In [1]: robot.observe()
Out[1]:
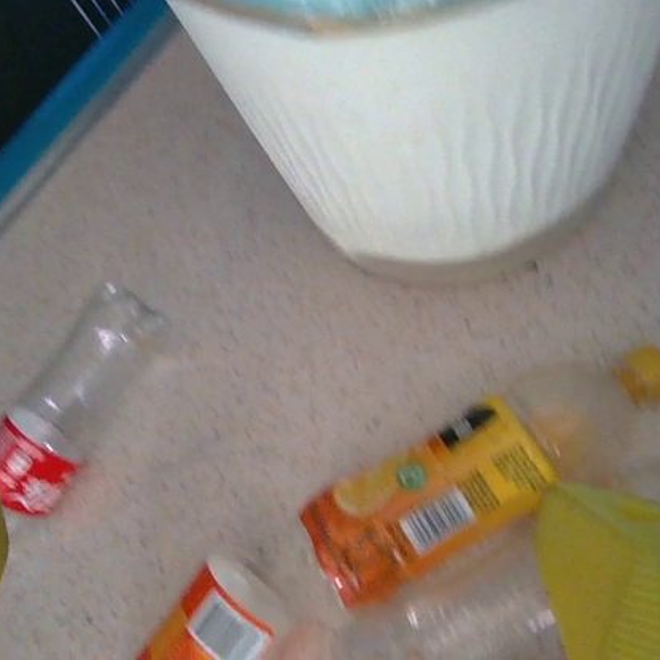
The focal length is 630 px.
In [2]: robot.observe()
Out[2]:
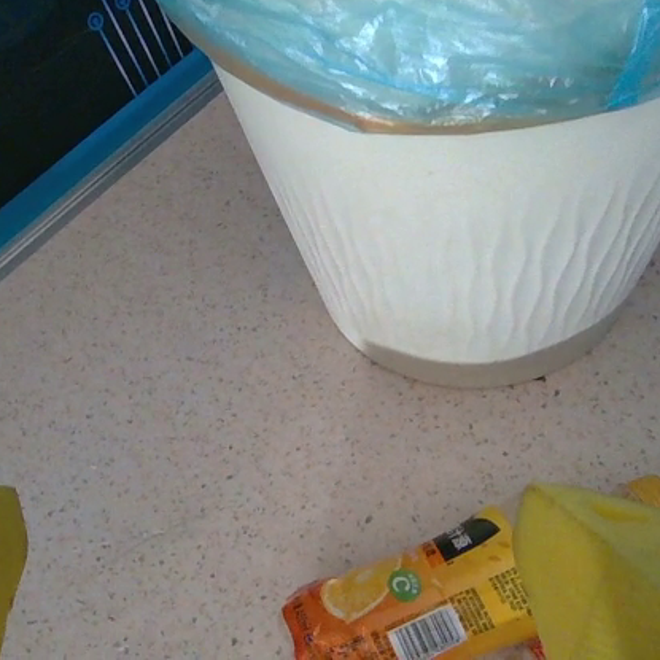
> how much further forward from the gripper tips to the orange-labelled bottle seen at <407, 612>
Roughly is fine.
That'd be 0.13 metres.
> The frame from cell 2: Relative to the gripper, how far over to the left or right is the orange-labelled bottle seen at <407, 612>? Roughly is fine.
Probably 0.07 metres right.
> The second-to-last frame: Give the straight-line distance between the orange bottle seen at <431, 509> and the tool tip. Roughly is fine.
Around 0.24 metres, I'd say.
